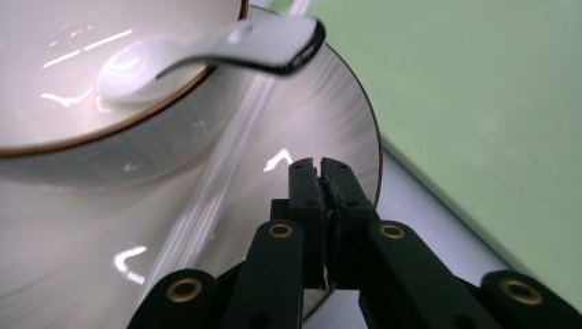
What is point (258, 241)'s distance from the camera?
0.220ft

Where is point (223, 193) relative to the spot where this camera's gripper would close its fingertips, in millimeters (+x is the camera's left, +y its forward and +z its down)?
(42, 27, 6)

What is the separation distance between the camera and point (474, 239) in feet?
0.465

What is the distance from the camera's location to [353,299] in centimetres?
12.9

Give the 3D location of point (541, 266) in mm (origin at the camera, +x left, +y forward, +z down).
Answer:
(-114, 134, 46)

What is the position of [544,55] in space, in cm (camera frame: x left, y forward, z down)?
(-16.8, 19.6, -7.3)

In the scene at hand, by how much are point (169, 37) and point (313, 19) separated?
0.108 meters

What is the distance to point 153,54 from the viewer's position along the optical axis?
0.144m

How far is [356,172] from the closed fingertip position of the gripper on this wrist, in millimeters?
26

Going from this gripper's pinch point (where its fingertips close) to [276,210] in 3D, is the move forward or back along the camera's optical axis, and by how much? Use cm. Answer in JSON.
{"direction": "back", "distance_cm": 2.8}

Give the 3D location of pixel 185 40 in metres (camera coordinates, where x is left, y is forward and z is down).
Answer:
(0.051, 0.143, -0.060)

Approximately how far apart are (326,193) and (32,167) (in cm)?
7.9

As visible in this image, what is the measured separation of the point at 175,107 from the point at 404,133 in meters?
0.126

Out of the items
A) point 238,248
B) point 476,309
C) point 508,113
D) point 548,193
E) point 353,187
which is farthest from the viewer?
point 508,113

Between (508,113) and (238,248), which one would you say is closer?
(238,248)

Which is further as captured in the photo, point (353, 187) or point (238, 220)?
point (238, 220)

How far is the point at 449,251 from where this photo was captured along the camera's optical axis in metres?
0.139

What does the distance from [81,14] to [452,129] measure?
0.196m

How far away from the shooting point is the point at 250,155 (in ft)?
0.494

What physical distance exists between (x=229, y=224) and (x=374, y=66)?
13.0 centimetres

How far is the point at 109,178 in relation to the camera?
9.2 centimetres

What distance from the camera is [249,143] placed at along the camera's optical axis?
154mm

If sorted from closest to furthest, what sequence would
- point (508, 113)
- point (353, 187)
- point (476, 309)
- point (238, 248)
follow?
1. point (476, 309)
2. point (353, 187)
3. point (238, 248)
4. point (508, 113)

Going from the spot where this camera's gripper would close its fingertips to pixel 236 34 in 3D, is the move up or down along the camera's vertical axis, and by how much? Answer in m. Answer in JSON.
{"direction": "up", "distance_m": 0.040}

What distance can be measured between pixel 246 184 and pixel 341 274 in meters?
0.077

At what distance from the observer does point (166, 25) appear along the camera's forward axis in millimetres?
144

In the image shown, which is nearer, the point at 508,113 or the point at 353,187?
the point at 353,187
